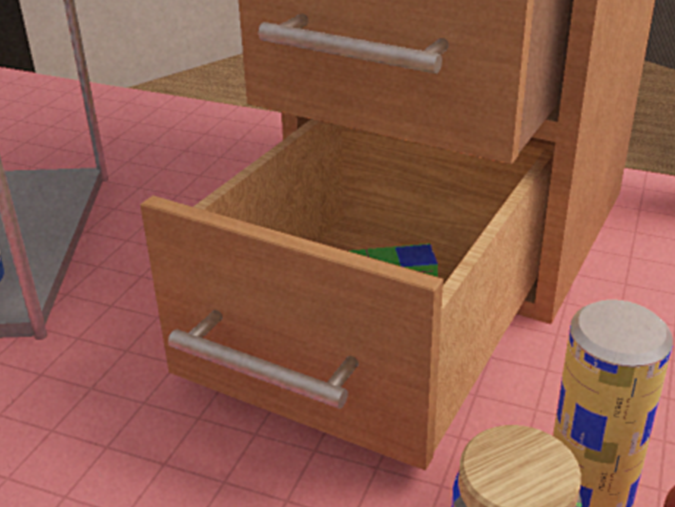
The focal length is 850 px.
The picture puts pixel (623, 358) at a depth of 17 in.
The direct distance between the can at (611, 403) and pixel (623, 358) works out to 1 in.
Straight-line distance, pixel (431, 172) to pixel (217, 201): 8 in.
